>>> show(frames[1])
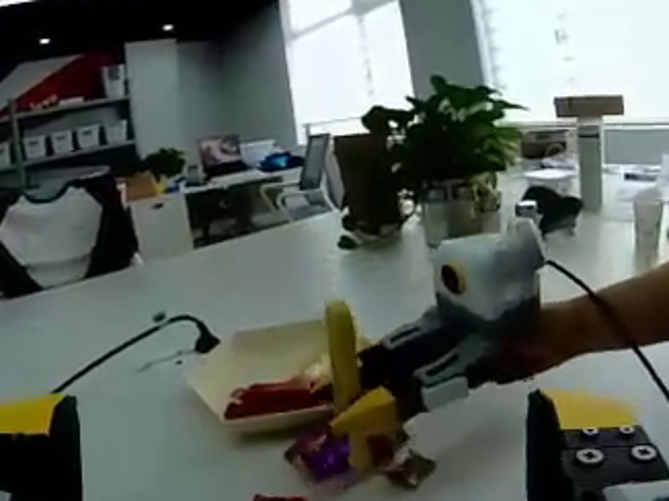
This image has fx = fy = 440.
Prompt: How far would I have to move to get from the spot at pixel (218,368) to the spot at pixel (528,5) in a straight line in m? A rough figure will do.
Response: about 2.5 m

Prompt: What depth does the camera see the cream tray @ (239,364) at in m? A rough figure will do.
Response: about 0.5 m

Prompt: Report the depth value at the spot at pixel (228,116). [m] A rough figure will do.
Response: about 5.1 m

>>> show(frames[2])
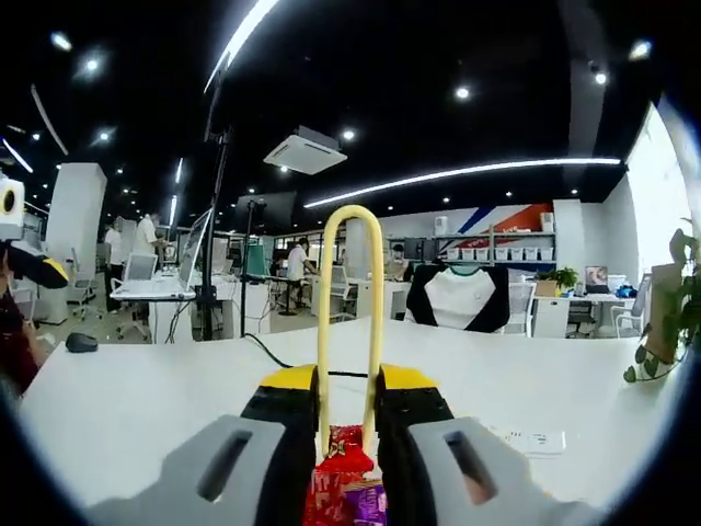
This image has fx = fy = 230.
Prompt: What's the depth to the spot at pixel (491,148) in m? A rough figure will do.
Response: about 2.7 m

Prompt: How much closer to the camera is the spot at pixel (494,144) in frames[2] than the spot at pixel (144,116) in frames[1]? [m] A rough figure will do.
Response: 1.9 m

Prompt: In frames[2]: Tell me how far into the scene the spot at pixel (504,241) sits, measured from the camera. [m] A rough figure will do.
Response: about 3.9 m

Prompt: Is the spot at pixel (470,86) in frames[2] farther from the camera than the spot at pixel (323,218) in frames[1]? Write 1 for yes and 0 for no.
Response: 1

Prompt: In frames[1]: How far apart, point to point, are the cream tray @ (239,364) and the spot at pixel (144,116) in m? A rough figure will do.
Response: about 4.7 m

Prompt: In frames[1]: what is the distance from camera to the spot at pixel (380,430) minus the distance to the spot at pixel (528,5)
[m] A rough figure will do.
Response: about -1.7 m

